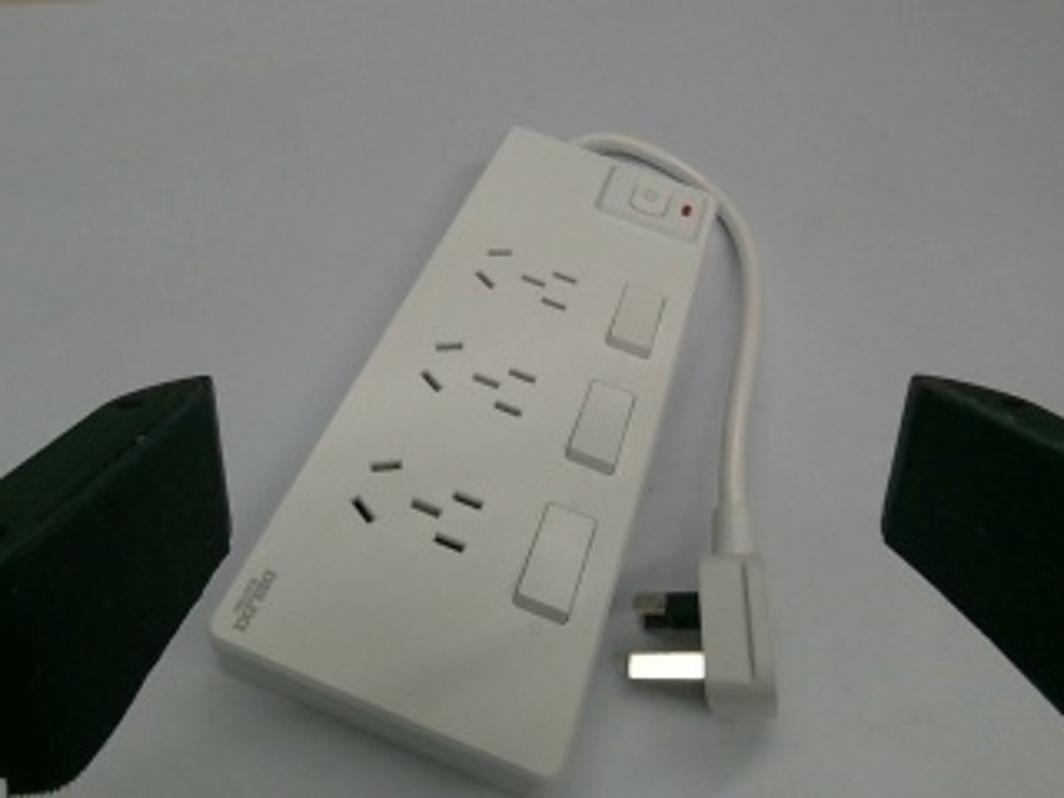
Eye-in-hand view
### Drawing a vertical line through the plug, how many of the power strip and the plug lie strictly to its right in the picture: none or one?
none

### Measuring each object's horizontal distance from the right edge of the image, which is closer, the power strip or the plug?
the plug

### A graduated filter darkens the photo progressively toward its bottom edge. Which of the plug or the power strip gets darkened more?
the plug

